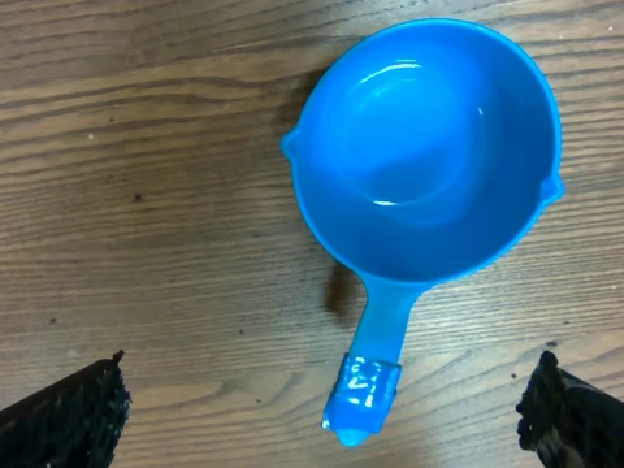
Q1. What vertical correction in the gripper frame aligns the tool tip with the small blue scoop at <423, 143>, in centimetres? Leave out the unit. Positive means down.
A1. -2.8

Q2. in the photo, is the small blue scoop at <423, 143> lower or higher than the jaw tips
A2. higher

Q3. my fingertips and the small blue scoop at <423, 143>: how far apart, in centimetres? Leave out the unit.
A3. 11.6

